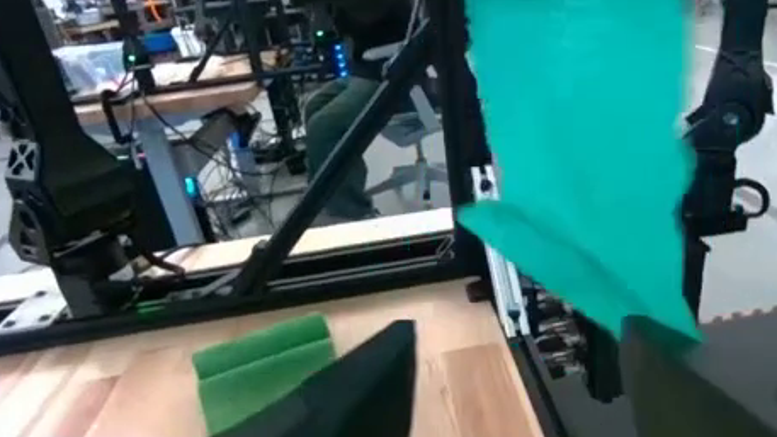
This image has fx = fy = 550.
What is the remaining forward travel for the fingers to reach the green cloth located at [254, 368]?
0.269 m
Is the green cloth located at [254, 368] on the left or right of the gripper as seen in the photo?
Left
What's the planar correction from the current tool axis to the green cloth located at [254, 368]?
0.176 m left; 0.178 m down
